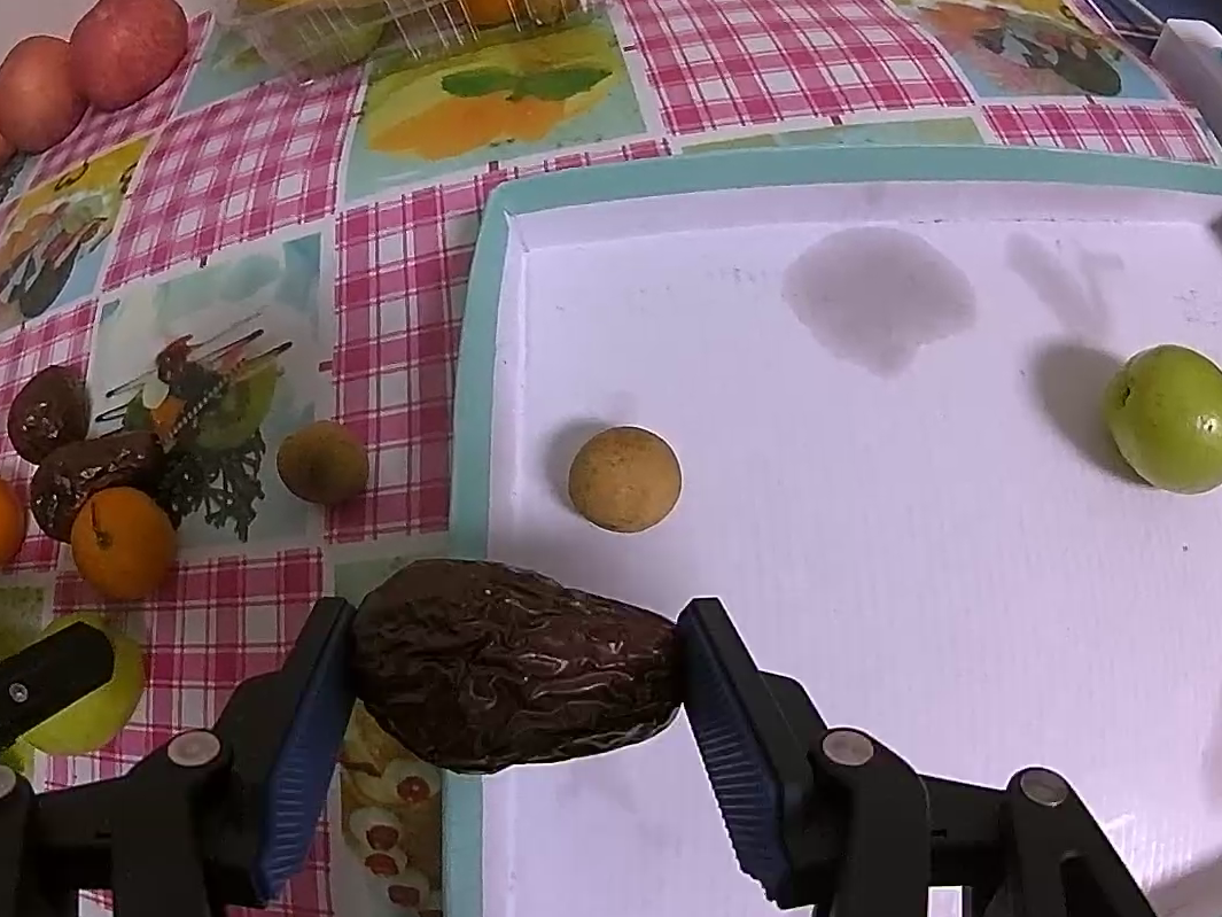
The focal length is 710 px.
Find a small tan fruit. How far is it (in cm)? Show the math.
Location: (623, 479)
Edges: (575, 454), (676, 505)
Span in the image = √((676 − 575)² + (505 − 454)²) = 113 px
Real span ≈ 2.7 cm
Distance = focal length × real span / span in the image = 710 × 2.7 / 113 = 17.0 cm
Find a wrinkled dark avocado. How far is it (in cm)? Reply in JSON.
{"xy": [515, 683], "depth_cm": 10.1}
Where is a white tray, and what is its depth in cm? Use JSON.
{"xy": [899, 601], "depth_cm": 15.2}
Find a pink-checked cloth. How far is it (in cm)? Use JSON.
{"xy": [757, 24], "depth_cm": 24.2}
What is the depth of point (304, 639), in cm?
10.2
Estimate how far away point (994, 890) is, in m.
0.055
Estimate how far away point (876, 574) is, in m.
0.156
